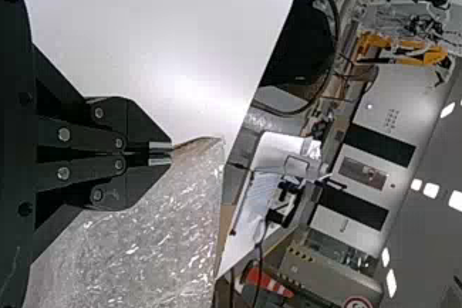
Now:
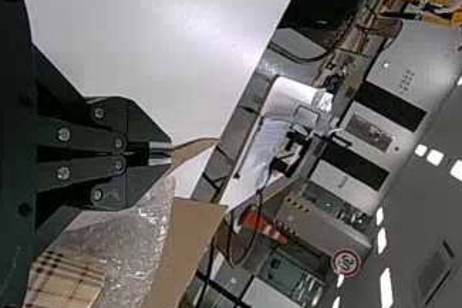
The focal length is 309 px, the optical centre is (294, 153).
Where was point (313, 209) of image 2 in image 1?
[317, 257]
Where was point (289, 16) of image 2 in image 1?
[269, 73]
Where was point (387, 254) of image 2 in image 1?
[399, 297]
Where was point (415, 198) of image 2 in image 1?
[419, 233]
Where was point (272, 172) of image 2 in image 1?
[268, 224]
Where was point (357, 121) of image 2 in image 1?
[349, 163]
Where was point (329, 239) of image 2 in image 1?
[337, 287]
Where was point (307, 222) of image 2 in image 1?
[312, 271]
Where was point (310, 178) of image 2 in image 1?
[310, 225]
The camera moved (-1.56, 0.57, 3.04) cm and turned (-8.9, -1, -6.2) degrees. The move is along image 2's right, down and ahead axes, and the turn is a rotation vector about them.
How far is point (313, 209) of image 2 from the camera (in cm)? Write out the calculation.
In image 1: (317, 257)
Lens distortion: small
With the camera's turn undone = (317, 257) rotated by (8.9, 1, 6.2) degrees = (313, 208)
Shift in y = 208 - 209 = -1 px, too small to triangulate
Depth ≈ 838.3 cm
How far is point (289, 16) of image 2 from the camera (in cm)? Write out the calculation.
In image 1: (269, 73)
Lens distortion: small
With the camera's turn undone = (269, 73) rotated by (8.9, 1, 6.2) degrees = (285, 17)
Shift in x = 285 - 289 = -4 px, too small to triangulate
Depth ≈ 116.2 cm
